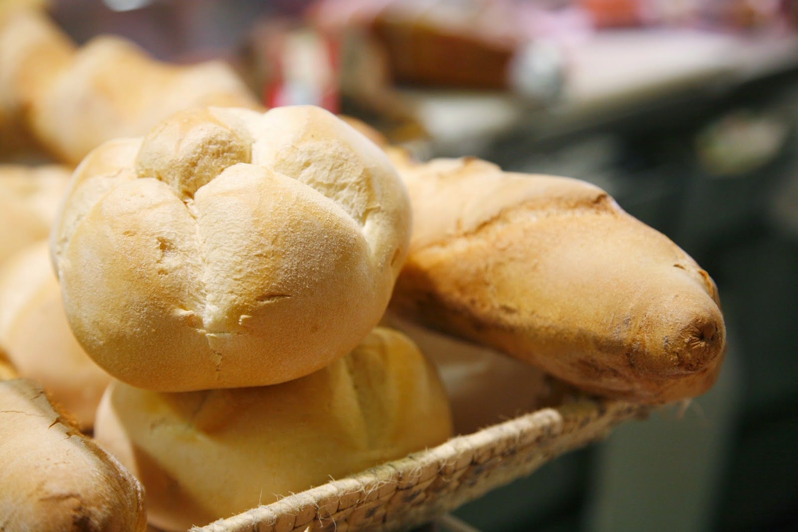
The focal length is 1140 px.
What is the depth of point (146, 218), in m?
0.312
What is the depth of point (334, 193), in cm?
33.4
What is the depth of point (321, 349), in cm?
32.1
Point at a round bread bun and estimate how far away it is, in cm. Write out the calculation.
Location: (230, 247)
Edges: (64, 288), (409, 205)
Size in the image = √((409 - 64)² + (288 - 205)²) = 355 px
Real size ≈ 9.8 cm
Depth = focal length · real size / size in the image = 1140 · 9.8 / 355 = 31.5 cm
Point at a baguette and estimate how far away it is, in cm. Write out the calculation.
Location: (558, 280)
Edges: (393, 157), (720, 359)
Size in the image = √((720 - 393)² + (359 - 157)²) = 384 px
Real size ≈ 12.0 cm
Depth = focal length · real size / size in the image = 1140 · 12.0 / 384 = 35.6 cm
